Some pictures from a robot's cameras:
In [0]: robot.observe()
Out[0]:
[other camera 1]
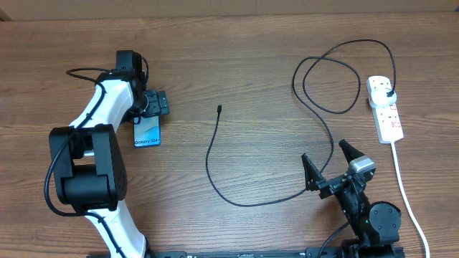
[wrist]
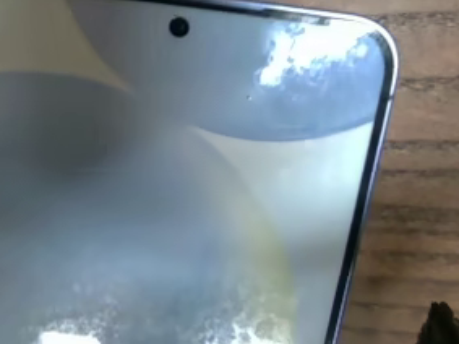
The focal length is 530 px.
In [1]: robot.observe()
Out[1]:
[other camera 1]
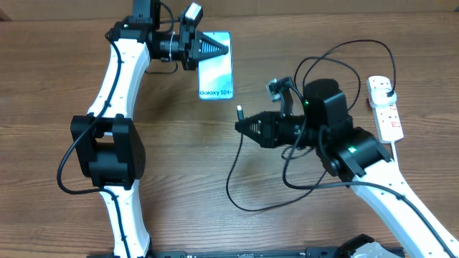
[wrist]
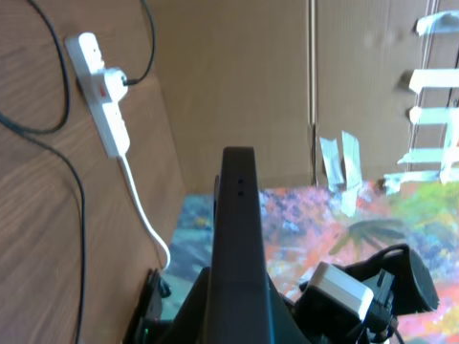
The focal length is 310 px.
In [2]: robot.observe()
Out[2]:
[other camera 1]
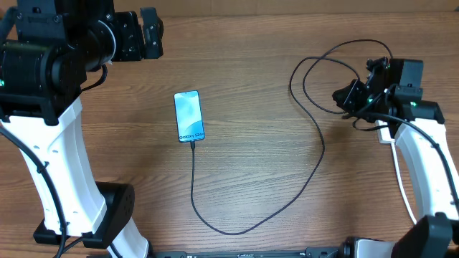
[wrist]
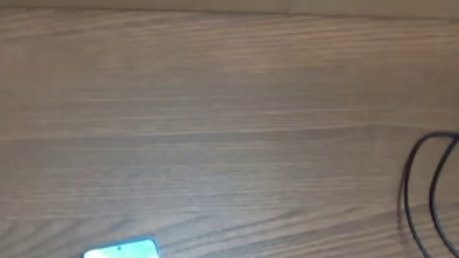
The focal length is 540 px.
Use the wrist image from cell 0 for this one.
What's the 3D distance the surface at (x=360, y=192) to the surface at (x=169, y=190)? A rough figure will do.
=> 4 centimetres.
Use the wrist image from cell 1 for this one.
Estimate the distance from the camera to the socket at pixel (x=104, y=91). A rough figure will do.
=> 49 centimetres.
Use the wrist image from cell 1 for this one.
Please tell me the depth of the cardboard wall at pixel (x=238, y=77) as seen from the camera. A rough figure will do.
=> 90 centimetres.
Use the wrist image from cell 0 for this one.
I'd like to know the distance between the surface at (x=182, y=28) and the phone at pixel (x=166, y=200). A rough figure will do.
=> 3 centimetres.
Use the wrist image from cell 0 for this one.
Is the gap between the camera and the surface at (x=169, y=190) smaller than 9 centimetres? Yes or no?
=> No.
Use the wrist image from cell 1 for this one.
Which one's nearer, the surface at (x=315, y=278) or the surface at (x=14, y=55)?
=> The surface at (x=315, y=278).
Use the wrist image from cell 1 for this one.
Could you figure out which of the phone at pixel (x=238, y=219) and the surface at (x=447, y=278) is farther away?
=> The surface at (x=447, y=278).
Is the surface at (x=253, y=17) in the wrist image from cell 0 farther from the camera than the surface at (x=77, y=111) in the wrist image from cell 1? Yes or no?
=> No.
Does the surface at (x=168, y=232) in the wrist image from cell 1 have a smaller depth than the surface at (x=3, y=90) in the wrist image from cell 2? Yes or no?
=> No.
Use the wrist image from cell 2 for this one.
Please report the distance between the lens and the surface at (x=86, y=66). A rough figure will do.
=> 60 centimetres.
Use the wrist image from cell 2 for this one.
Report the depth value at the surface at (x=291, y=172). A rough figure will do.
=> 61 centimetres.
